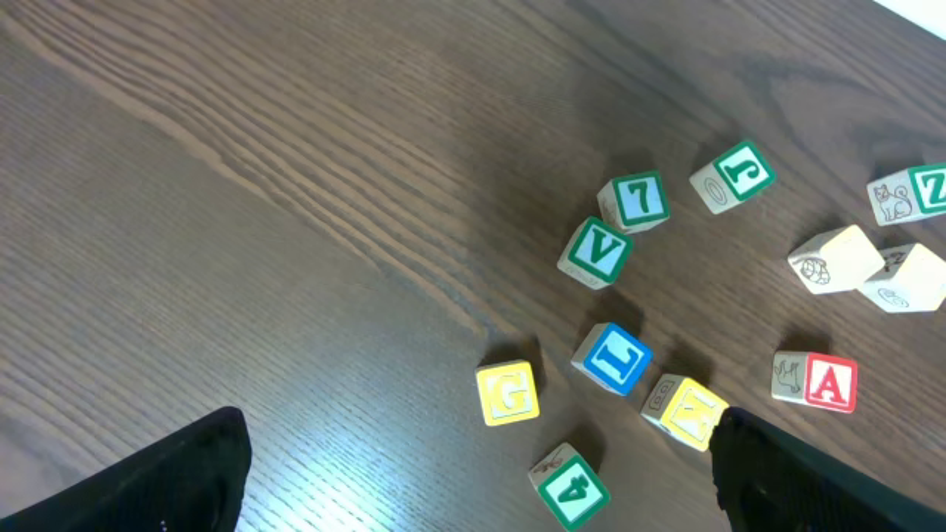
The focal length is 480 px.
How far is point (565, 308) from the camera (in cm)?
30.0
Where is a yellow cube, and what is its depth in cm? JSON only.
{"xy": [504, 379], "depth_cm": 26.3}
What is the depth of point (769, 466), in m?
0.078
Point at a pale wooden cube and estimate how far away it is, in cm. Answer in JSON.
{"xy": [905, 288], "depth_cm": 28.0}
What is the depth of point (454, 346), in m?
0.294
